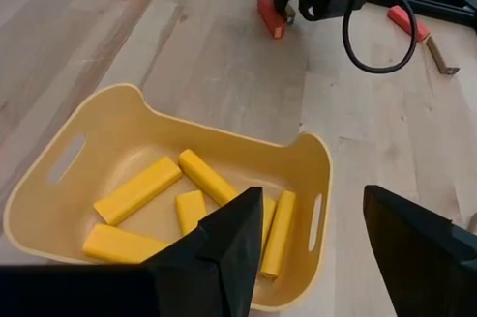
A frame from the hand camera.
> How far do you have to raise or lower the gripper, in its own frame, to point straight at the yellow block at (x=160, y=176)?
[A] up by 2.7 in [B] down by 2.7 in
B
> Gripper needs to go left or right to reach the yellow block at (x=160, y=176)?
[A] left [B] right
A
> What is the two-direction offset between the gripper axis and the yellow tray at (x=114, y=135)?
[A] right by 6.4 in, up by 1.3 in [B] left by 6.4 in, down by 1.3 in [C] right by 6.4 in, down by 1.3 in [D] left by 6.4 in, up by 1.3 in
B
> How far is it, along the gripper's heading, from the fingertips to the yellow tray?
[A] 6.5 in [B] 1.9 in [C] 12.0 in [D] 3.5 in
A
